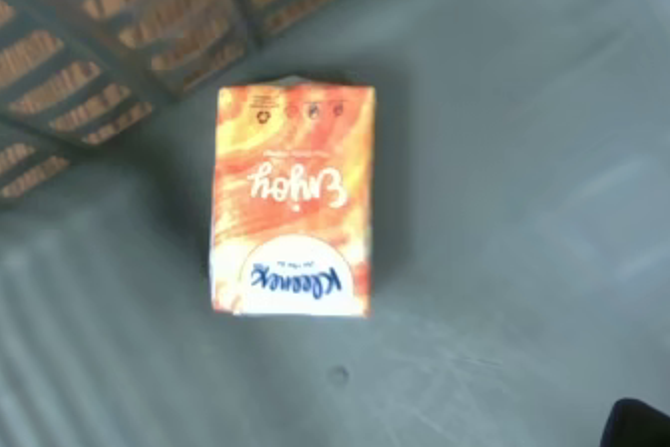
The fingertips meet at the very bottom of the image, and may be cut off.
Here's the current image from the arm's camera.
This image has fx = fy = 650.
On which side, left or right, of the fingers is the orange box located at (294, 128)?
right
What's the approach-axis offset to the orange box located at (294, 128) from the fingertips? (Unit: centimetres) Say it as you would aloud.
thirteen centimetres
